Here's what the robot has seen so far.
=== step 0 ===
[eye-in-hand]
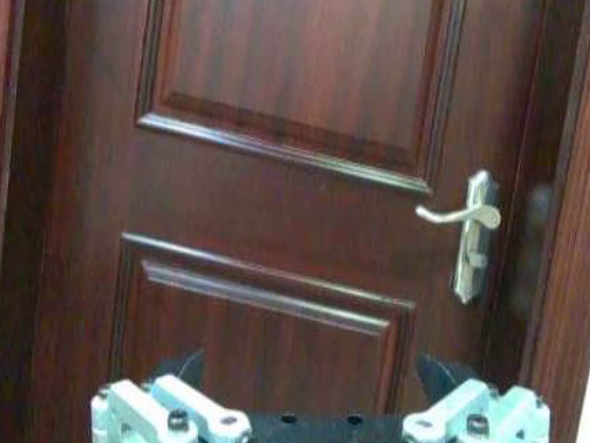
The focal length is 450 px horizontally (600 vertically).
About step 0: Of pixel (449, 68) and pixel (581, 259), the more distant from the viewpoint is pixel (449, 68).
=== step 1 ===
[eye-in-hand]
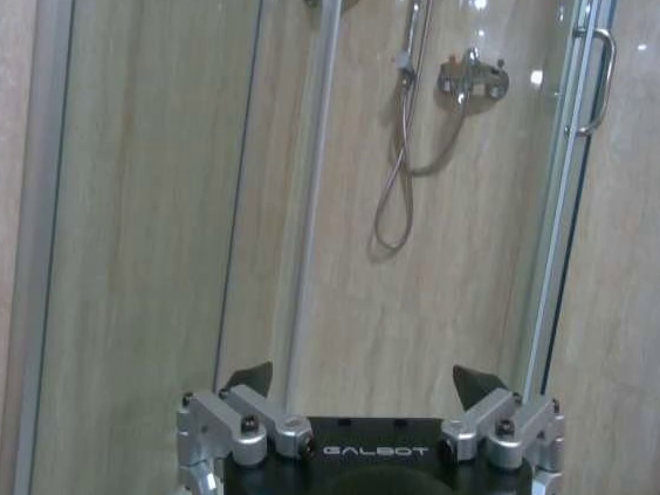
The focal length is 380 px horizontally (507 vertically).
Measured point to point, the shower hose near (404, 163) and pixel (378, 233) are 0.183 m apart.
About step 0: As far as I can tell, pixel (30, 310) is 0.641 m from the camera.
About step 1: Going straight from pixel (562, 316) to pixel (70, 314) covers 1.132 m.
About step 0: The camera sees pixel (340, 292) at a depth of 0.668 m.
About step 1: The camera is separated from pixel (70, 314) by 0.659 m.
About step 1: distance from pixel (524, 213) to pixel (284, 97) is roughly 0.765 m
